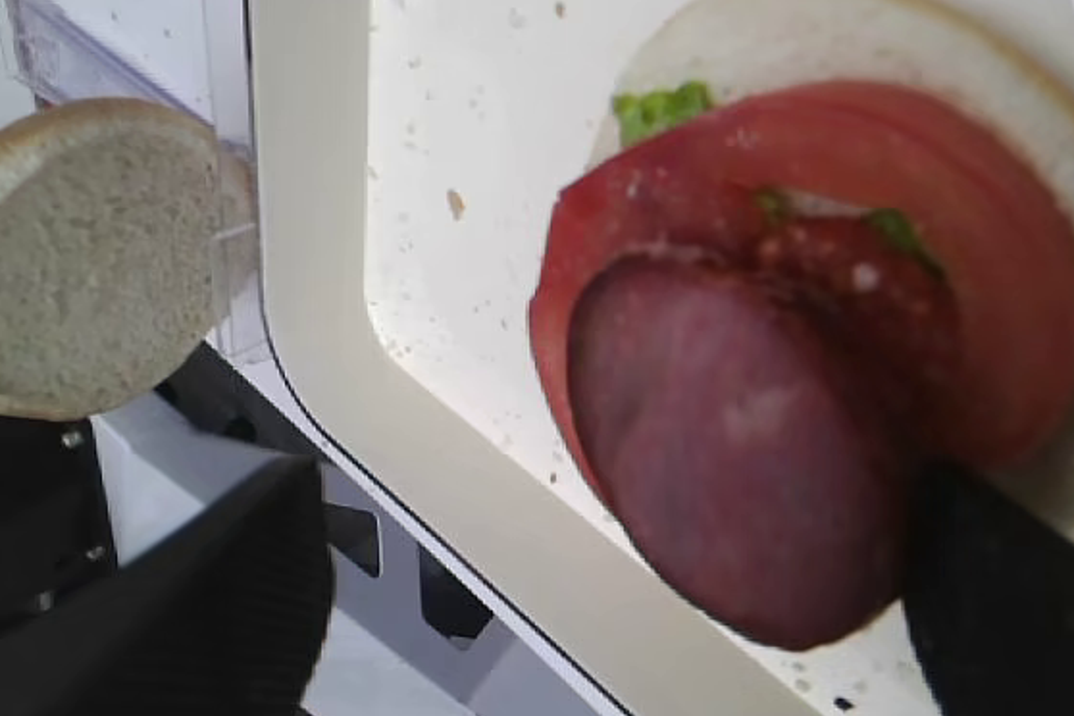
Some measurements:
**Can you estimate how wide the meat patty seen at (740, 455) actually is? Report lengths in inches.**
2.2 inches

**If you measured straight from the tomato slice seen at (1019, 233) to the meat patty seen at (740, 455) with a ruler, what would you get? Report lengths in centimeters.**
4.2 centimeters

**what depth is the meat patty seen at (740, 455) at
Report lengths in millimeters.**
117 millimeters

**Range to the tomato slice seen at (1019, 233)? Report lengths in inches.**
4.3 inches

